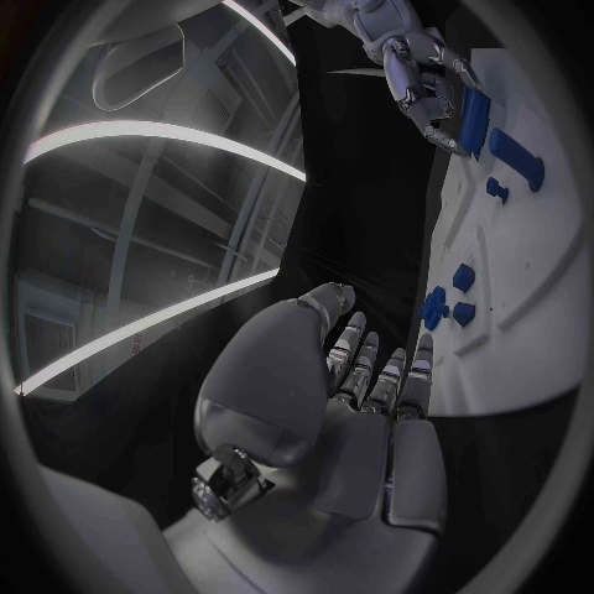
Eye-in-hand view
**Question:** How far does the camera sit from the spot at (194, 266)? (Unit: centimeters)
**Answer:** Its depth is about 206.5 cm.

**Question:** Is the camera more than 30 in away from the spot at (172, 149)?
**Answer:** Yes.

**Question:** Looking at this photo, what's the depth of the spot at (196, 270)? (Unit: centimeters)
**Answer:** Depth: 209.3 cm.

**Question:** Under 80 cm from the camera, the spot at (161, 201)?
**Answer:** No.

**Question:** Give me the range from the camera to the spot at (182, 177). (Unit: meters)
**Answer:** Roughly 1.575 m from the viewpoint.

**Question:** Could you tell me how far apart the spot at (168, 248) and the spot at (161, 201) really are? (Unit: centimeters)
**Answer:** It's about 49.1 cm.

